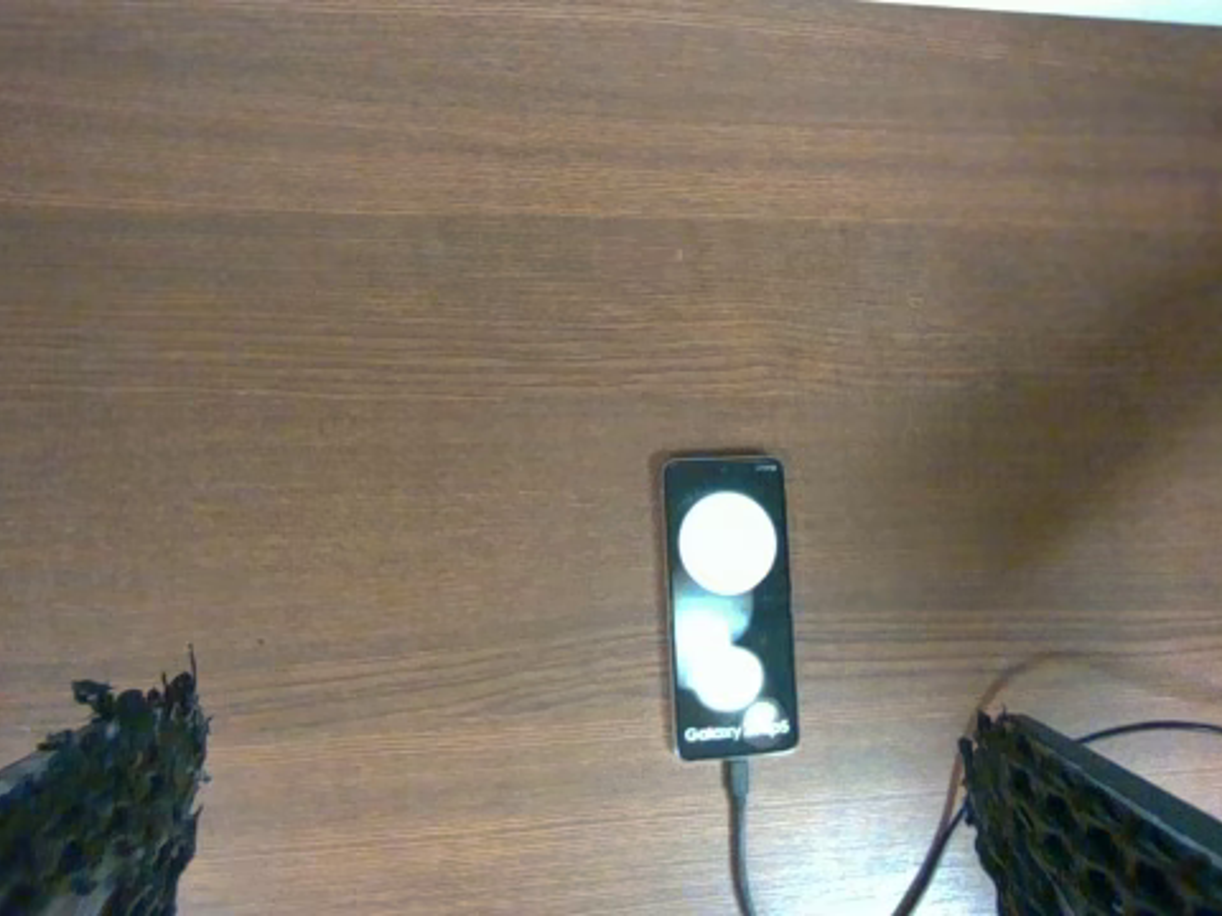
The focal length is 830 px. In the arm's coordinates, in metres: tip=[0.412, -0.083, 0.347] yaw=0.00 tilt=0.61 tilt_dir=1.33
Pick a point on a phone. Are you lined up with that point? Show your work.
Phone: at (734, 685)
Where the gripper would land, going straight down: (488, 610)
Gap right in the image ≈ 0.135 m
Gap up in the image ≈ -0.041 m
Image right, in the arm's axes = (cos(yaw), sin(yaw)) = (cos(0.00), sin(0.00)) = (1.000, 0.000)
Image up, in the arm's axes = (-sin(yaw), cos(yaw)) = (0.000, 1.000)
Move = gap right × image right + gap up × image up = 0.135 × (1.000, 0.000) + (-0.041) × (0.000, 1.000) = (0.135, -0.041) m
Target = tip + move = (0.412, -0.083) + (0.135, -0.041) = (0.547, -0.124) m
Distance to move = √(0.135² + (-0.041)²) = 0.141 m
Lined up (within 0.02 m)? 0.141 ≥ 0.02, so no
